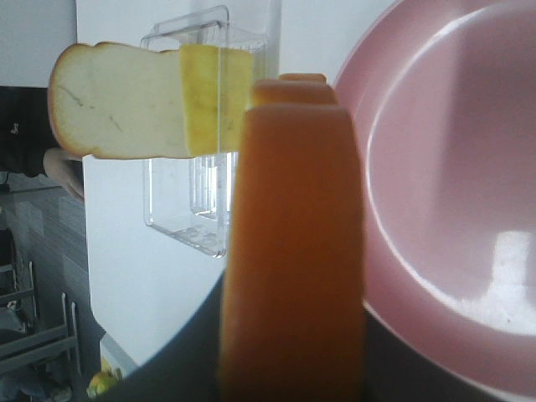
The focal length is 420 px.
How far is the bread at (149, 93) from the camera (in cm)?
38.8
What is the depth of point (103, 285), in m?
0.683
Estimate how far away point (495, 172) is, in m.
0.217
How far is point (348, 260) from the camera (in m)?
0.062
